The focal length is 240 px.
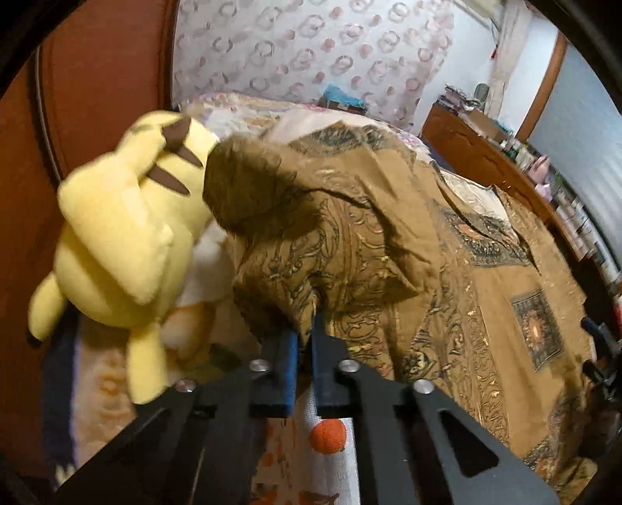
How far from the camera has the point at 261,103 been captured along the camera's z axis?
1.01 meters

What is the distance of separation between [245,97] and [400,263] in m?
1.28

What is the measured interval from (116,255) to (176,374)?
19.0cm

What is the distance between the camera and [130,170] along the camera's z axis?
230mm

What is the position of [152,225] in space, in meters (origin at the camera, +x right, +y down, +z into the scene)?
(-0.183, -0.042, 0.246)

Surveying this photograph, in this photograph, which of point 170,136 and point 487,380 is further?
point 170,136

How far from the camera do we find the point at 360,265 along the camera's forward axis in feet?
0.37

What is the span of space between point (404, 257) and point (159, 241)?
0.865 feet

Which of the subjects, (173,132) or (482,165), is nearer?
(173,132)

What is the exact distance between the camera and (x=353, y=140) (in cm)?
16.6

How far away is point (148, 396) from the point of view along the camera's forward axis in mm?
229

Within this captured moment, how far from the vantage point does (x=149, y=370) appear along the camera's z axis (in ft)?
0.82

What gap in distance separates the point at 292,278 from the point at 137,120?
902 millimetres

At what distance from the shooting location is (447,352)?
0.381ft

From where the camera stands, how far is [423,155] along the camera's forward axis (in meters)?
1.09

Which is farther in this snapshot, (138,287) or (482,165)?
(482,165)

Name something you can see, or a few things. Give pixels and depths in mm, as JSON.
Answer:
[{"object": "yellow plush toy", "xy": [124, 233], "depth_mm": 205}, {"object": "floral sheet", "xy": [311, 447], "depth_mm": 90}]

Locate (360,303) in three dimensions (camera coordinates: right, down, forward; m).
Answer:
(0.028, 0.021, 0.116)
